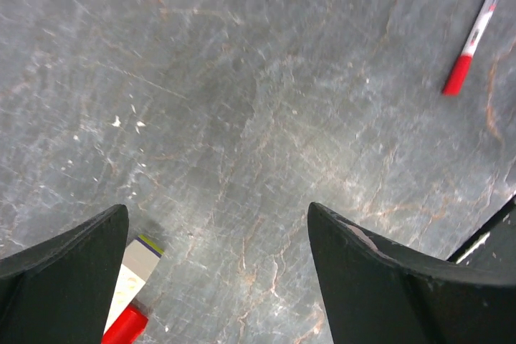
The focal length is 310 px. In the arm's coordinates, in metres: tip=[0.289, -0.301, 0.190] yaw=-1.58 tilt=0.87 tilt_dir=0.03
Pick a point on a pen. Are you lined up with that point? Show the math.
Pen: at (467, 49)
Where the gripper would land if it went straight down: (224, 188)
Gap right in the picture ≈ 0.242 m
Gap up in the picture ≈ 0.137 m
Picture right, in the arm's axes = (cos(yaw), sin(yaw)) = (cos(-1.58), sin(-1.58)) = (-0.009, -1.000)
Picture up, in the arm's axes = (-sin(yaw), cos(yaw)) = (1.000, -0.009)
Move = gap right * picture right + gap up * picture up = 0.242 * (-0.009, -1.000) + 0.137 * (1.000, -0.009) = (0.135, -0.243) m
New position = tip + move = (0.289, -0.301) + (0.135, -0.243) = (0.424, -0.544) m
Distance to move = sqrt(0.135^2 + (-0.243)^2) = 0.278 m
Lined up (within 0.02 m)? 0.278 >= 0.02, so no
